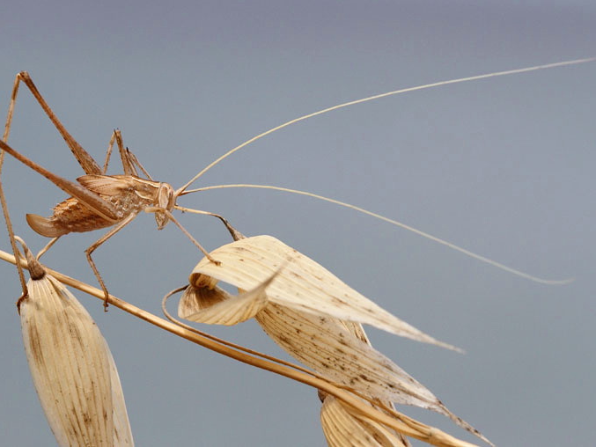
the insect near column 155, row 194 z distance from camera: 7.9 cm
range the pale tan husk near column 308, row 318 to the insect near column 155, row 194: 2.0 cm
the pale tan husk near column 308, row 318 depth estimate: 6.9 cm
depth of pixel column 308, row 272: 6.3 cm
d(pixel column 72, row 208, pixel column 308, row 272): 2.6 cm
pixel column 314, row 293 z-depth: 6.2 cm
